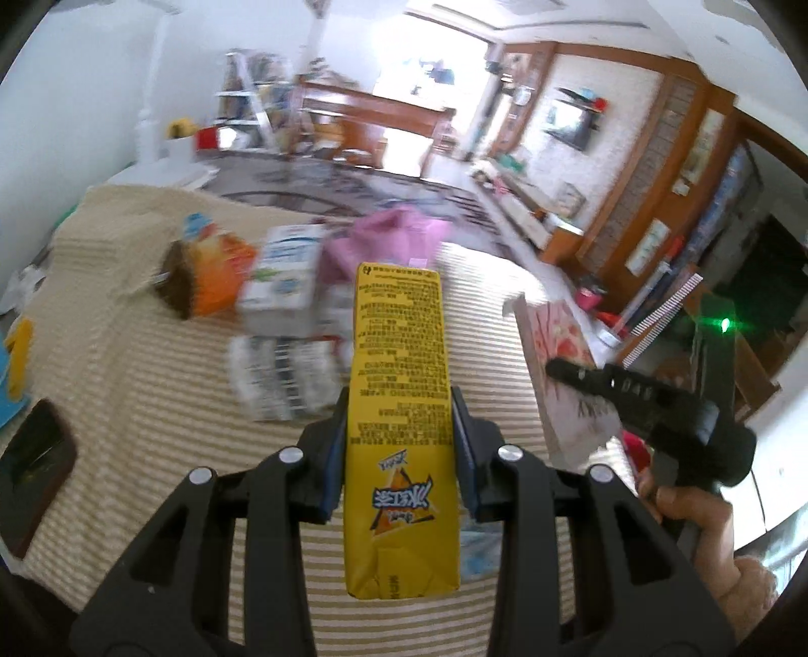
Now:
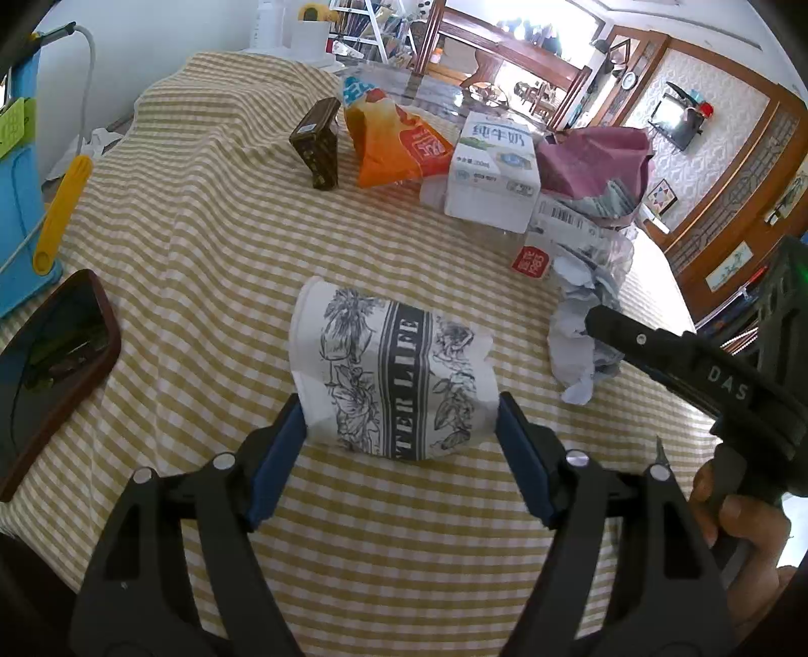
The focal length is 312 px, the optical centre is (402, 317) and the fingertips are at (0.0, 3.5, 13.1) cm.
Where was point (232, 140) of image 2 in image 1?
[119, 285]
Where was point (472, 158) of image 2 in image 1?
[253, 297]
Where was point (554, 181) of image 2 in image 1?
[344, 271]
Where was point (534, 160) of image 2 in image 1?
[310, 274]
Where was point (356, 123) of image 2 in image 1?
[196, 261]
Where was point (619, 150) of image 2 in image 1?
[387, 235]
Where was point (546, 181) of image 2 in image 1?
[339, 276]
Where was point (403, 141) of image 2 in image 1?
[228, 270]
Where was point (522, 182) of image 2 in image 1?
[289, 308]
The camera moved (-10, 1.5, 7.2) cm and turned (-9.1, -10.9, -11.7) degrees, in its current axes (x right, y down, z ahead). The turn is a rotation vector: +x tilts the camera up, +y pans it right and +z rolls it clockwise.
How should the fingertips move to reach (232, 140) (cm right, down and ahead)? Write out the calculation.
Match in image 1: (119, 285)
Lens distortion: too large to triangulate
Estimated depth ≈ 20.3 cm
Right of the camera ≈ -14.4 cm
Down from the camera ≈ -15.0 cm
Offset = (right, down, depth) - fingertips = (-14.4, -15.0, 20.3) - (0.0, 3.5, 13.1) = (-14.4, -18.5, 7.2) cm
Would closing now pinch that exact spot? no
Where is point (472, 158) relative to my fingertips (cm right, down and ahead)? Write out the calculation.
Match in image 1: (253, 297)
Lens distortion: too large to triangulate
Estimated depth ≈ 15.9 cm
Right of the camera ≈ 4.0 cm
Down from the camera ≈ -9.1 cm
Offset = (right, down, depth) - fingertips = (4.0, -9.1, 15.9) - (0.0, 3.5, 13.1) = (4.0, -12.6, 2.8) cm
Would closing now pinch that exact spot? no
